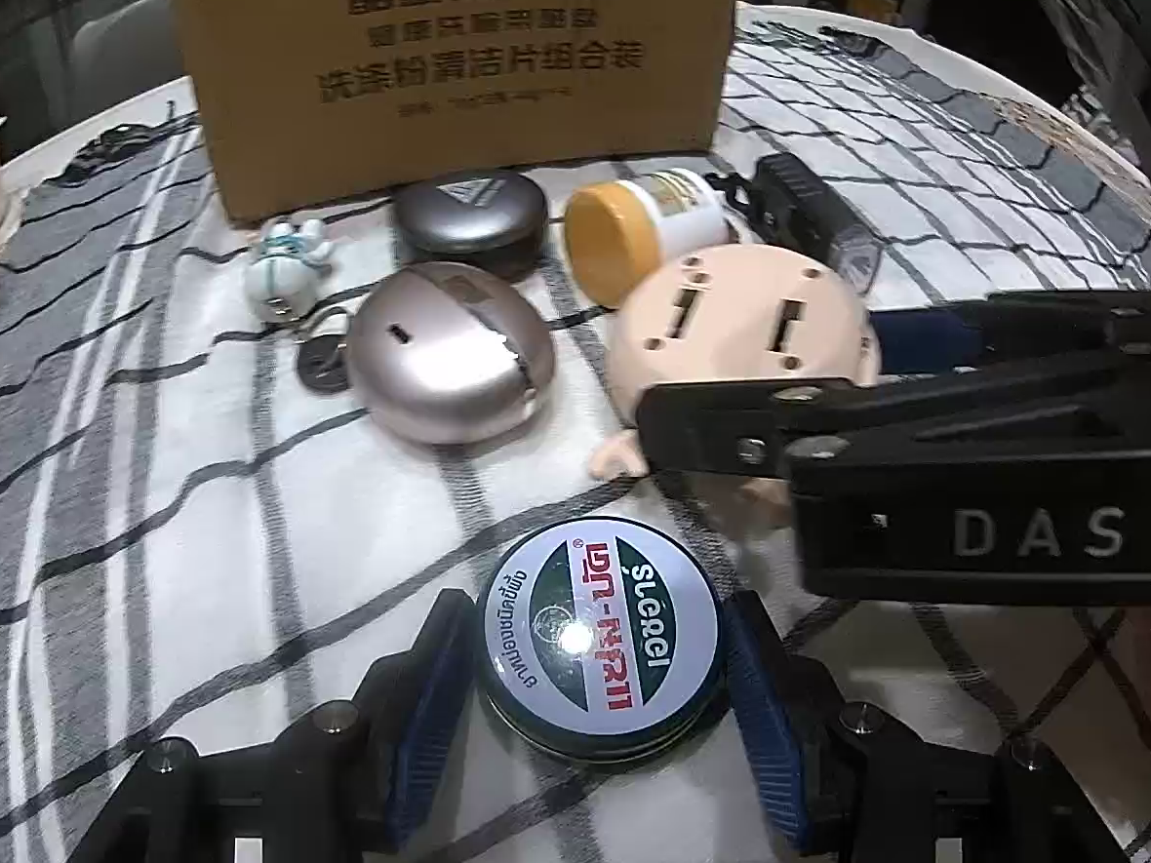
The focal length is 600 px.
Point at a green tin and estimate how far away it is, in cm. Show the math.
Position in the image: (598, 649)
Edges: (476, 643), (725, 635)
Size in the image = √((725 - 476)² + (643 - 635)²) = 249 px
True size ≈ 4.6 cm
Depth = focal length · true size / size in the image = 600 · 4.6 / 249 = 11.1 cm
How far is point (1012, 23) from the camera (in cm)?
187.8
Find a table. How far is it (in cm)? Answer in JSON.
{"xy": [115, 570], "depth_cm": 12.1}
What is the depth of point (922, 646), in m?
0.124
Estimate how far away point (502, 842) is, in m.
0.096
